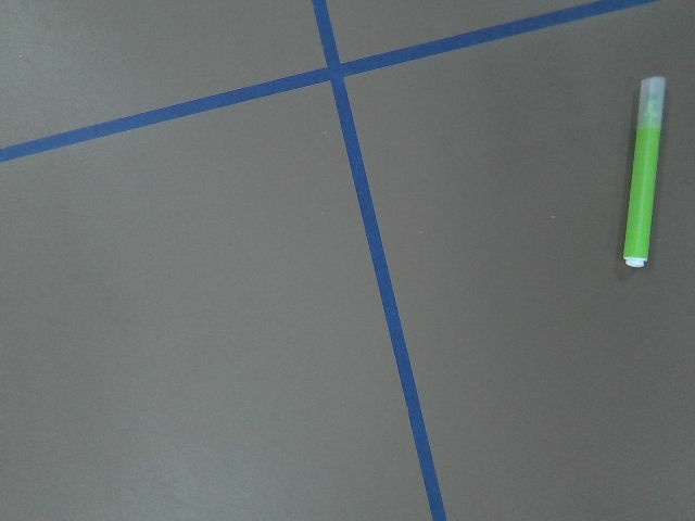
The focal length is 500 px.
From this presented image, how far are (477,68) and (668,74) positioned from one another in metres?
0.14

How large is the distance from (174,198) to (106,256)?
0.07 meters

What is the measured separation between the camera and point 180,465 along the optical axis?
0.38 meters

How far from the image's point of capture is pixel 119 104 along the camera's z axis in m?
0.38

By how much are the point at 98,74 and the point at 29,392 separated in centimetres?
24.9

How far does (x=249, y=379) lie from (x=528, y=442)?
213mm

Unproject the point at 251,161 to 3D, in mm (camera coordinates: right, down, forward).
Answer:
(-72, -76, 377)

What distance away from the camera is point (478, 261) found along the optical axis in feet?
1.22

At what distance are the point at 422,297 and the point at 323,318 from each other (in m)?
0.08

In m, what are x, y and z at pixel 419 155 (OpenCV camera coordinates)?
(0.053, -0.079, 0.372)

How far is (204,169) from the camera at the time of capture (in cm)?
37.8

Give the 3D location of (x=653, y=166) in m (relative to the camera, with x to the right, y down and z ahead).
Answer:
(0.216, -0.068, 0.356)

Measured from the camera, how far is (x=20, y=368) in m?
0.39

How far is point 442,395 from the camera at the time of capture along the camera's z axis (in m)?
0.37

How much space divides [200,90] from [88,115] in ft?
0.29

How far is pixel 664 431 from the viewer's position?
369 mm

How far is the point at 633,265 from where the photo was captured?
35.7 centimetres

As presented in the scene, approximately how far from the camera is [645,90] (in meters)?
0.36
